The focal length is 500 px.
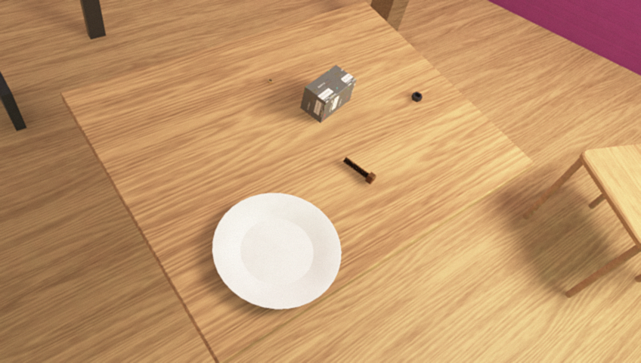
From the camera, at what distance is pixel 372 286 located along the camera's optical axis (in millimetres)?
1938

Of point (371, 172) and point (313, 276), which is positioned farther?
point (371, 172)

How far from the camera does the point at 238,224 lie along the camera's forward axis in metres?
1.053

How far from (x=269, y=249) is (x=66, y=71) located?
172.7cm

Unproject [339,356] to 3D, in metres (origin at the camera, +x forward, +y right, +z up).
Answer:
(1.758, 0.065, -0.613)

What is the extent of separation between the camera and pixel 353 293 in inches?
74.99

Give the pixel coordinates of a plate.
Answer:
[277, 250]

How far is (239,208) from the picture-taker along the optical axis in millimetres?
1068

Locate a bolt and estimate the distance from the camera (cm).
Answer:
(360, 171), 118.9 cm

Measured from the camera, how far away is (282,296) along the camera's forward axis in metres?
0.979

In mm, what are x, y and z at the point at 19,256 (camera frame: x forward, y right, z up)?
(1747, -1049, -262)

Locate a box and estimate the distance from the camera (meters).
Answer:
(327, 93), 1.233 meters

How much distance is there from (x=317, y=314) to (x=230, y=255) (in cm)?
90.2

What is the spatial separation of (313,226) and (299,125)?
0.976 ft

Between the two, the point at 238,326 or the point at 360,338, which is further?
the point at 360,338

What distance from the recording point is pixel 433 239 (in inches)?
83.33

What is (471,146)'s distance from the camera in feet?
4.367

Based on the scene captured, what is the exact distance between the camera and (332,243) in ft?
3.489

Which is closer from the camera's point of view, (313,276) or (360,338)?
(313,276)

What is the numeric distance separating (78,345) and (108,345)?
0.293ft
